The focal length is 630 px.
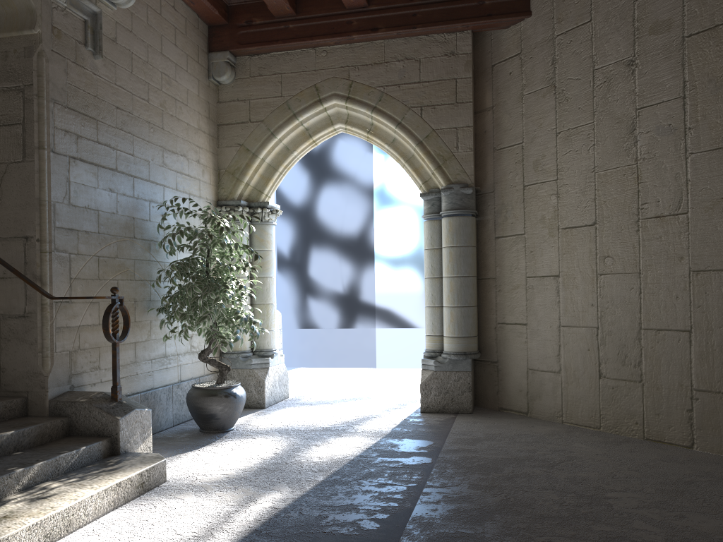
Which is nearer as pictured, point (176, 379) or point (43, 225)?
point (43, 225)

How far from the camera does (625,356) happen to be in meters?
3.95

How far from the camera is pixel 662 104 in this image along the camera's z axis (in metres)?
3.71

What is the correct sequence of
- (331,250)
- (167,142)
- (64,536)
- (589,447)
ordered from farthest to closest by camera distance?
(331,250) > (167,142) > (589,447) > (64,536)

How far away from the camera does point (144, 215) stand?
13.8 feet

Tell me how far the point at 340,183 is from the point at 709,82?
4.11 meters

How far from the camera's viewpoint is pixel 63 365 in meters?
3.41

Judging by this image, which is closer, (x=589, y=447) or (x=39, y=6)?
(x=39, y=6)

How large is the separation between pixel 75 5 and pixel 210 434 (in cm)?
272

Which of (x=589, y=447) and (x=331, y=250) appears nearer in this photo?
(x=589, y=447)

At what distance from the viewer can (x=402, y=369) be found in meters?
7.85

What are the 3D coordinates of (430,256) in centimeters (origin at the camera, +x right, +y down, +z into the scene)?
(55, -35, 502)

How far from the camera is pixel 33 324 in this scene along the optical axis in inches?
130

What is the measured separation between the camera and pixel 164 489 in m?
2.99

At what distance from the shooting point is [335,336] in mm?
11393

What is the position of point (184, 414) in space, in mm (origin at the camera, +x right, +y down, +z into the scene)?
(-1312, 849, 4639)

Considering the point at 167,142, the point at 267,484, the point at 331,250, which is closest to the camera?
the point at 267,484

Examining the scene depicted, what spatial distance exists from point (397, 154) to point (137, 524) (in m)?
3.52

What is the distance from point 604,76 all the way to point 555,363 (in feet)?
6.38

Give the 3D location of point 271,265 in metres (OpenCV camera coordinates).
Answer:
(-0.78, -0.30, 5.40)

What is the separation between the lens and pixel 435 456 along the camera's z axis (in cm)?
353

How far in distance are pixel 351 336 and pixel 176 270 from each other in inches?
294

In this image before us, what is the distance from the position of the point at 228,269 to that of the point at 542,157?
7.75 ft
